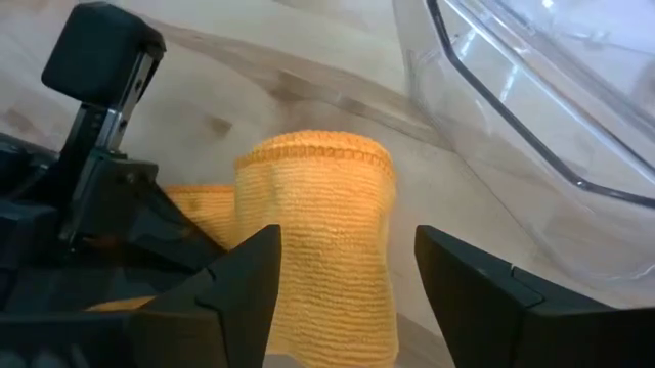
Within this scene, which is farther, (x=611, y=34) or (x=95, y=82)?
(x=611, y=34)

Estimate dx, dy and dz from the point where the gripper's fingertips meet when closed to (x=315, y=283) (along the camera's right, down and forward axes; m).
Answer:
(-0.015, 0.017, 0.011)

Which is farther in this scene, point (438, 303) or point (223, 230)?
point (223, 230)

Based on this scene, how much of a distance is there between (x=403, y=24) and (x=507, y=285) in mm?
176

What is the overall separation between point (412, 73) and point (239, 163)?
0.110m

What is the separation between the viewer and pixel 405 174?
0.561ft

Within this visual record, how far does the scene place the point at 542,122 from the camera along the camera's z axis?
0.164 m

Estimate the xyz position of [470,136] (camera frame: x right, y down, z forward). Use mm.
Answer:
(73, -25, 169)

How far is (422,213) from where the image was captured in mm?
163

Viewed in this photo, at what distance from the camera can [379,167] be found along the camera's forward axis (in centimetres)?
13.1

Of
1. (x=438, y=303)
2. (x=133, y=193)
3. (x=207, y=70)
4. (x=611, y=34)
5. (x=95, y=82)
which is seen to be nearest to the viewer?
(x=438, y=303)

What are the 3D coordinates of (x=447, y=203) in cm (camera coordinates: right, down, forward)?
(5.9, 0.9, 16.2)

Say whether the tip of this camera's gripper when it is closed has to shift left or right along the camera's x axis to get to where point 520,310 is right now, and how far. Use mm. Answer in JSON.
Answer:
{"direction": "right", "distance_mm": 24}

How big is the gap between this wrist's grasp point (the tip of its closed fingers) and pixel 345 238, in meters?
0.012

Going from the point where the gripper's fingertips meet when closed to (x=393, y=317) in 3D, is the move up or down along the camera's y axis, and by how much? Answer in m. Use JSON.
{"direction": "down", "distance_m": 0.031}

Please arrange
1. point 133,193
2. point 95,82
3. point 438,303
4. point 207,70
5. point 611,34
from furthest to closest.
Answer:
point 207,70 → point 611,34 → point 133,193 → point 95,82 → point 438,303

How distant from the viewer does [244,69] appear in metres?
0.213

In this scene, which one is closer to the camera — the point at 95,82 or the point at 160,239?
the point at 95,82

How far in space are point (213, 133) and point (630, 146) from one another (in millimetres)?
216

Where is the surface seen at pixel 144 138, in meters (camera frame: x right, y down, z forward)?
(-0.117, -0.030, 0.213)

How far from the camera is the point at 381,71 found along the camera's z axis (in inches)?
7.53

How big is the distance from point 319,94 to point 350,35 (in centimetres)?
4.3

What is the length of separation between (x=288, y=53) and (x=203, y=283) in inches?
6.87

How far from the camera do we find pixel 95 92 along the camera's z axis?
127mm

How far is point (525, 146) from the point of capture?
0.532 ft

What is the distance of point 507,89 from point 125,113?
0.606 ft

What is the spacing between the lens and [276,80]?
0.671 ft
